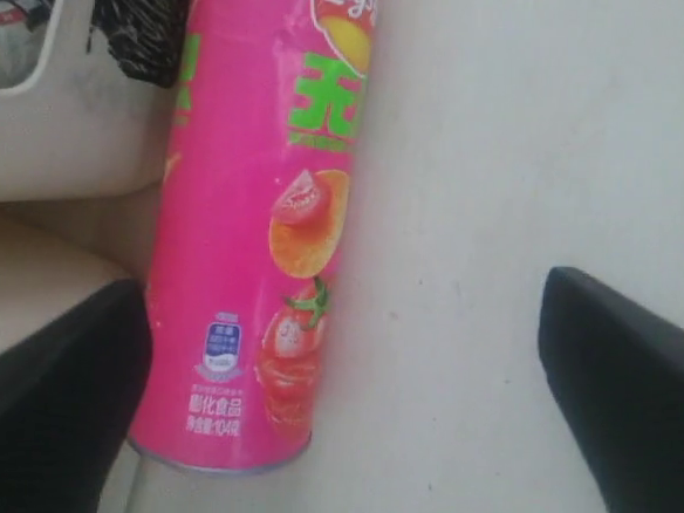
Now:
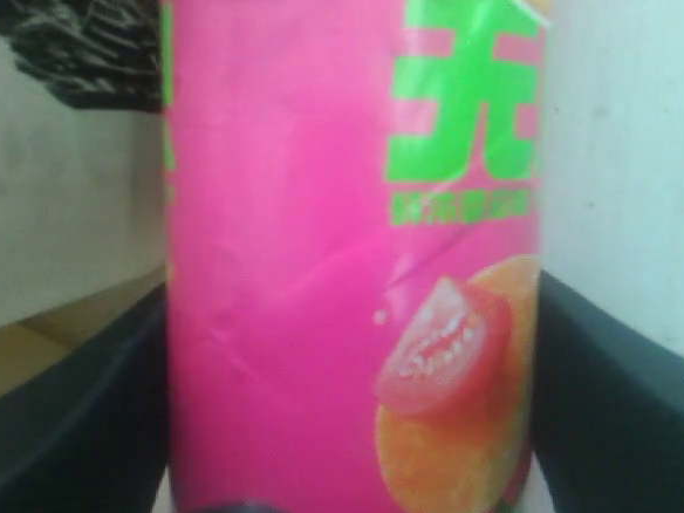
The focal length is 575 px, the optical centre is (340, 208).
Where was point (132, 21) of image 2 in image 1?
[160, 38]
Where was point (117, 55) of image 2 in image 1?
[150, 54]
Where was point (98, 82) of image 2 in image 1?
[140, 66]
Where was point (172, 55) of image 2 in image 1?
[187, 55]
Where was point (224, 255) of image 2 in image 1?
[202, 141]
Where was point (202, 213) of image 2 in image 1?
[193, 124]
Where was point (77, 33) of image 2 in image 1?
[135, 40]
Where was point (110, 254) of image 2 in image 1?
[126, 165]
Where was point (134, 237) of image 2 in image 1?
[140, 158]
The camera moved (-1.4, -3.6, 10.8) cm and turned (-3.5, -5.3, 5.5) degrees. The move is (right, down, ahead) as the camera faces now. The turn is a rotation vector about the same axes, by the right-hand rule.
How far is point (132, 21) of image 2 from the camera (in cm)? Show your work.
Match in image 1: (160, 38)
Lens distortion: small
With the camera's turn undone = (160, 38) rotated by (3.5, 5.3, -5.5) degrees = (197, 20)
Disparity in x = 197 − 132 = 65 px
Pixels from centre = 197 − 340 = -143 px
Depth = (focal length × move right − pixels from centre × move ahead) / disparity = (575 × (-1.4) − (-143) × 10.8) / 65 = (-805 − (-1544.4)) / 65 = 739.4 / 65 = 11.4 cm
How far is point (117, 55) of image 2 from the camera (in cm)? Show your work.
Match in image 1: (150, 54)
Lens distortion: small
With the camera's turn undone = (150, 54) rotated by (3.5, 5.3, -5.5) degrees = (189, 37)
Disparity in x = 189 − 117 = 72 px
Pixels from centre = 189 − 340 = -151 px
Depth = (focal length × move right − pixels from centre × move ahead) / disparity = (575 × (-1.4) − (-151) × 10.8) / 72 = (-805 − (-1630.8)) / 72 = 825.8 / 72 = 11.5 cm
